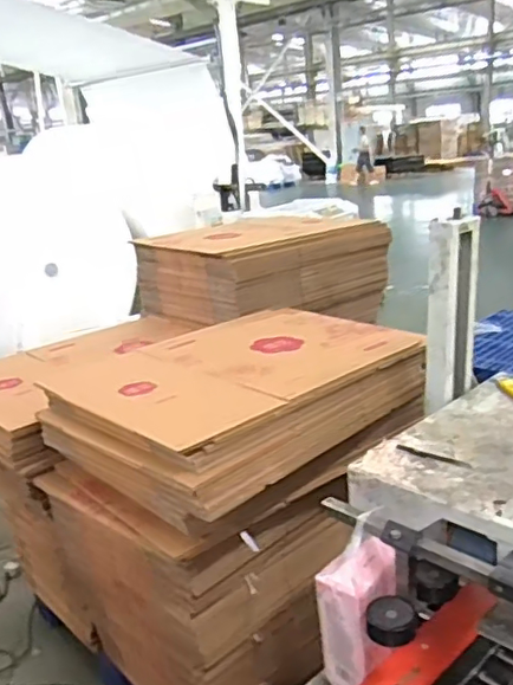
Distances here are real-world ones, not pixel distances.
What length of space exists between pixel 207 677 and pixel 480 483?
701mm

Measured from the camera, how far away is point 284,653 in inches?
57.53

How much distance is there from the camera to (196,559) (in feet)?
3.847

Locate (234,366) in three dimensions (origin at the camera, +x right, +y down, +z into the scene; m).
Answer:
(-0.045, 0.050, 1.394)

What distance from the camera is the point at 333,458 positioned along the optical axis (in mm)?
1322

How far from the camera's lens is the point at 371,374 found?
1337 mm

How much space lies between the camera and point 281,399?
119.6 centimetres

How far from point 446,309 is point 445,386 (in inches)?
6.04

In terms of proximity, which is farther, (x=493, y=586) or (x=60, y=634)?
(x=60, y=634)

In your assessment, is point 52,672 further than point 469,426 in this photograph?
Yes

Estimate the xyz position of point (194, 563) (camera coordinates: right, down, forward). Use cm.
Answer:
(-11.0, 39.4, 117.5)

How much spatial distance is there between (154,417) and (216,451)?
0.537ft

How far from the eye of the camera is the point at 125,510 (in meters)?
1.278

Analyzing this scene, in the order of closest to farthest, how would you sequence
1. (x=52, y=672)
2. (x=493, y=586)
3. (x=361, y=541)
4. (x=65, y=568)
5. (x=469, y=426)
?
1. (x=493, y=586)
2. (x=361, y=541)
3. (x=469, y=426)
4. (x=65, y=568)
5. (x=52, y=672)

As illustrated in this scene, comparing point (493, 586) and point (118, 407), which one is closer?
point (493, 586)

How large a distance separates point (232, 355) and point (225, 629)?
564 mm

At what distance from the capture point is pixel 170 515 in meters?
1.152

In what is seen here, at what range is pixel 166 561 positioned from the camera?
45.81 inches

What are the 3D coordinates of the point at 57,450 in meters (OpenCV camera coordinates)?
(-0.416, 0.227, 1.413)

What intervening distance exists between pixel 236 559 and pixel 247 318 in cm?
72.2

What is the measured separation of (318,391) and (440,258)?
1.087 ft

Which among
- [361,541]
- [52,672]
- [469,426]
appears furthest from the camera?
[52,672]

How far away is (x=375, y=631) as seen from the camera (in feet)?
3.071
